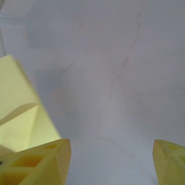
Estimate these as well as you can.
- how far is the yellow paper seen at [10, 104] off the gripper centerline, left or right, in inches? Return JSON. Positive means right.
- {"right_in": -6.4}
